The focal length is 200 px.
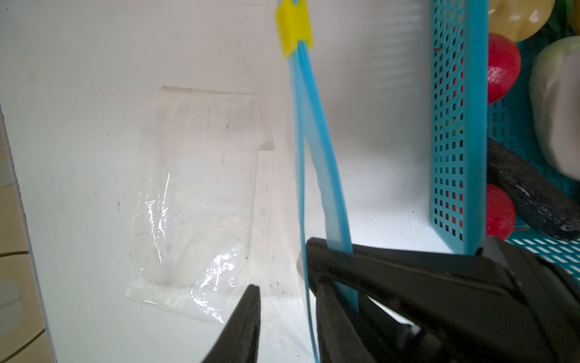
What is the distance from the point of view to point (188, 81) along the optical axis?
0.855 ft

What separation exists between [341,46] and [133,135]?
288 mm

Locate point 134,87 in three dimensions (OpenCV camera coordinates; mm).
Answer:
(-205, -117, 268)

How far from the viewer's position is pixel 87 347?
29.7 cm

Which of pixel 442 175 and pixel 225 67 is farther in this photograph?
pixel 225 67

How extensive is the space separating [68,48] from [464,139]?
479mm

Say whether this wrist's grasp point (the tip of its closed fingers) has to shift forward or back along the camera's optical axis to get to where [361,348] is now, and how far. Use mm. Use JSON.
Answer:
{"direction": "back", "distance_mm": 32}

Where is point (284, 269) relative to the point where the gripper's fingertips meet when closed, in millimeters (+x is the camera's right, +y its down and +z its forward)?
(-5, 56, 169)

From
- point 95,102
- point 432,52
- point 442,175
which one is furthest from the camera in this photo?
point 95,102

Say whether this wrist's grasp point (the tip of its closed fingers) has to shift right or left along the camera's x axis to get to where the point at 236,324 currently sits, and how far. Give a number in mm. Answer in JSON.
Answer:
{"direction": "left", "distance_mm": 17}

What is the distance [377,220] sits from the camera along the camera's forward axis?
25.0 centimetres

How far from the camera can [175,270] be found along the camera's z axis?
0.276m

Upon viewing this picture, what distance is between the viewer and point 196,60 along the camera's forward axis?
25.8 centimetres

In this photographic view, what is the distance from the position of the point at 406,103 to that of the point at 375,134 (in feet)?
0.161

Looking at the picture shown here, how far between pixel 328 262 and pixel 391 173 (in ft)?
0.621

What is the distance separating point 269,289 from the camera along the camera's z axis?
0.266 metres

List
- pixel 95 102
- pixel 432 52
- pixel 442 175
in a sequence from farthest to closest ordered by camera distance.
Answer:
1. pixel 95 102
2. pixel 432 52
3. pixel 442 175

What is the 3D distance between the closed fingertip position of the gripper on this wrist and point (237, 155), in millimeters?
195

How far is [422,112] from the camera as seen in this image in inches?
9.43

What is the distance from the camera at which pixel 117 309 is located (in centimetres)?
28.8

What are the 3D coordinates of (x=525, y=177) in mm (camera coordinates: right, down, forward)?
(242, -4, 206)

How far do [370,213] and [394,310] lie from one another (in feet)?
0.593

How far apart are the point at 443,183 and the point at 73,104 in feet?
1.550

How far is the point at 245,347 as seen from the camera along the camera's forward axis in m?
0.067

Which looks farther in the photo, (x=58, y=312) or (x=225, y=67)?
(x=58, y=312)

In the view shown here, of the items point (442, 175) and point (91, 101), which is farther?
point (91, 101)

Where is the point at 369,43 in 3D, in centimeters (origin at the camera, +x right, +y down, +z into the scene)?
(9.5, -15.2, 24.0)
